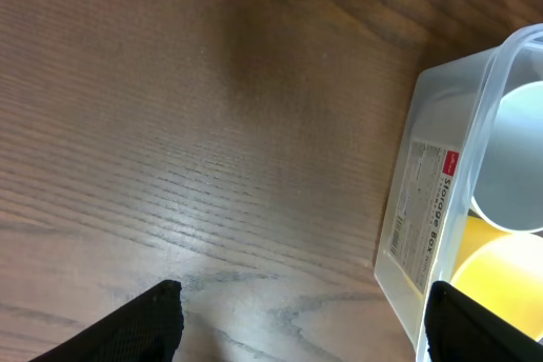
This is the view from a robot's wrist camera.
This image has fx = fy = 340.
Relative to the jaws, the side-to-side position of the round white plastic cup near 539,171 is 0.143 meters right.
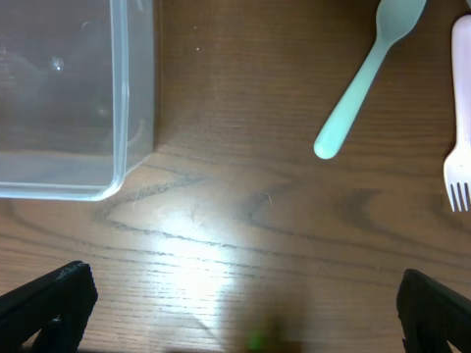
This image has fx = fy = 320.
Relative to the jaws, the side-to-side position of the mint-green plastic spoon near 399,18 is 0.123 meters right.
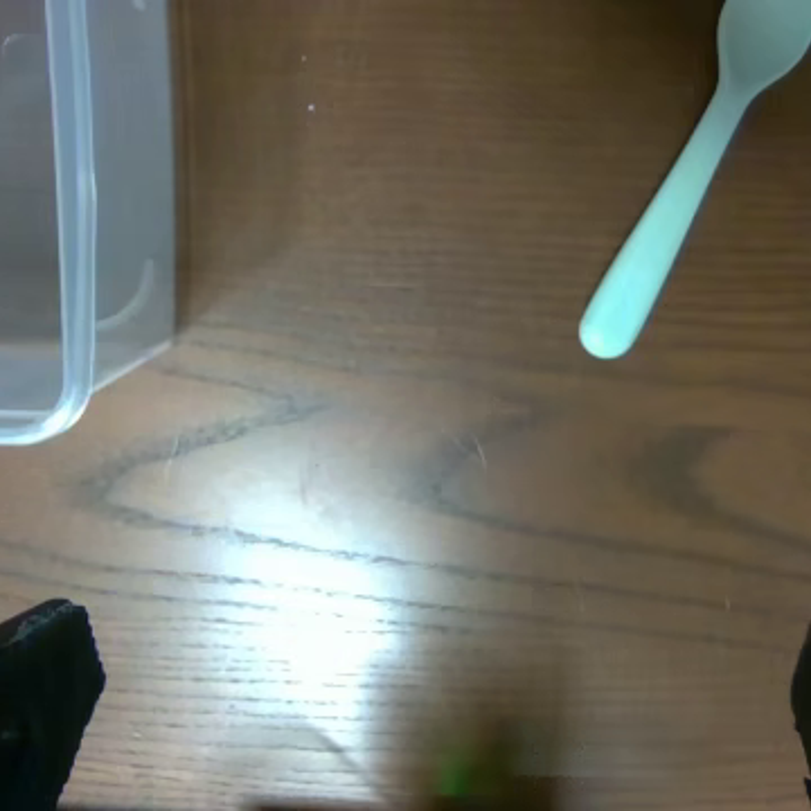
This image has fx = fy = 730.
Relative to the jaws, the side-to-side position of the mint-green plastic spoon near 625,296 is 0.070 meters right.
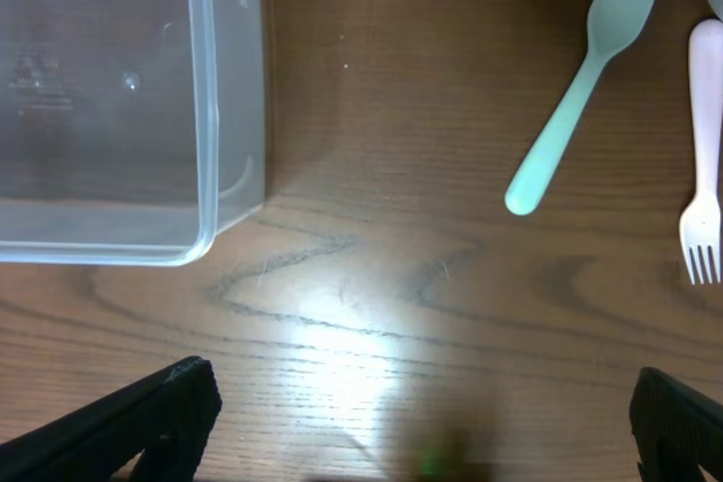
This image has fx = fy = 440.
Relative to the jaws, the side-to-side position of the mint-green plastic spoon near 616,26 is 0.114 meters right.
